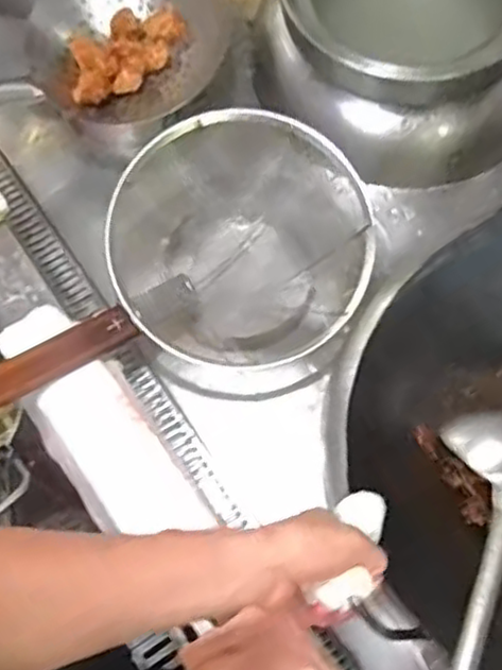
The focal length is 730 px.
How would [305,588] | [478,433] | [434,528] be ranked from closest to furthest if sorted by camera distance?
[305,588], [478,433], [434,528]

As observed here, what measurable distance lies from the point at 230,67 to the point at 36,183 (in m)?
0.296

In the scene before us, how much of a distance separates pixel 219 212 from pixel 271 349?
180 mm

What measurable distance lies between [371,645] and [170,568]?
0.403m

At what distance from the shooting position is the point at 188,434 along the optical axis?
2.842 ft

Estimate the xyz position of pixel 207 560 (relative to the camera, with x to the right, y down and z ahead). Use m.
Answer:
(-0.030, 0.155, 0.487)

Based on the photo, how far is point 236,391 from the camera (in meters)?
0.868

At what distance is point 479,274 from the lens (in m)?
0.722

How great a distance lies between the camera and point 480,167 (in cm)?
96.4

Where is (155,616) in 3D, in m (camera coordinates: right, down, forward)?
(-0.064, 0.189, 0.471)

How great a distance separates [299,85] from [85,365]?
0.478 m

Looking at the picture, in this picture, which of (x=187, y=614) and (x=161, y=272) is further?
(x=161, y=272)

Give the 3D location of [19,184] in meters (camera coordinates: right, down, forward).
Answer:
(-0.308, -0.194, 1.021)

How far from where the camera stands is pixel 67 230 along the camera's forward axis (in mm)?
1043

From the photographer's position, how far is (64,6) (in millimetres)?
988

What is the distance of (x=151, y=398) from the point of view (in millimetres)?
864

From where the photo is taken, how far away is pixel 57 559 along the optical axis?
0.424 m

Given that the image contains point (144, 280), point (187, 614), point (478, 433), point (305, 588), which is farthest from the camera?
point (144, 280)

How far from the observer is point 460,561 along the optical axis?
2.319 feet

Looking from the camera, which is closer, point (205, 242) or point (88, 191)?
point (205, 242)

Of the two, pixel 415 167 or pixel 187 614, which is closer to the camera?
pixel 187 614

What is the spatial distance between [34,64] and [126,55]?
121mm

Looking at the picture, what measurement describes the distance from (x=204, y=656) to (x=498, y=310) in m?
0.438
